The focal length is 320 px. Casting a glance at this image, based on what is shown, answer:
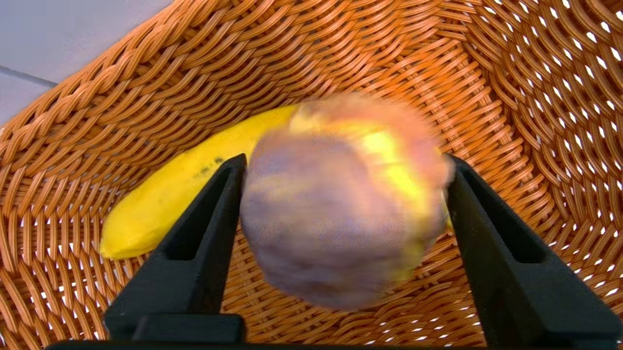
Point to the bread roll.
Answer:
(341, 208)

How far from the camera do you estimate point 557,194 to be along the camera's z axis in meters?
0.152

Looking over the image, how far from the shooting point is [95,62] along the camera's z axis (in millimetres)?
127

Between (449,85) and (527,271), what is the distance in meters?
0.126

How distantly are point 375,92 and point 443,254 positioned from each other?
9.9 cm

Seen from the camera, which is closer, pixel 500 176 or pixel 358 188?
pixel 358 188

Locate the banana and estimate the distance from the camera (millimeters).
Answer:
(179, 182), 159 millimeters

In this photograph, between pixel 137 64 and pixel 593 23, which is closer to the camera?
pixel 593 23

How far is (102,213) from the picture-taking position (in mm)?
189

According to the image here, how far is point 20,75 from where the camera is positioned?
123 mm

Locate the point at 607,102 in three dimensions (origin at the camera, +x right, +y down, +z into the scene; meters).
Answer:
(0.110, -0.028, 0.117)

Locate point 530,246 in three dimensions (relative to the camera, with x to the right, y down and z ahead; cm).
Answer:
(5.3, 1.7, 7.7)

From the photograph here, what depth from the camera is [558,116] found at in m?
0.139

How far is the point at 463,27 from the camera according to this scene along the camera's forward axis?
0.521ft

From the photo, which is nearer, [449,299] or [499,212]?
[499,212]

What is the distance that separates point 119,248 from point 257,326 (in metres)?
0.090

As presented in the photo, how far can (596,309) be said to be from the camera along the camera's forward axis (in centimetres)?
6.0

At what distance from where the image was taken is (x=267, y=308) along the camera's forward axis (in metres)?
0.189

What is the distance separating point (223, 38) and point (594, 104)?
15.4 centimetres
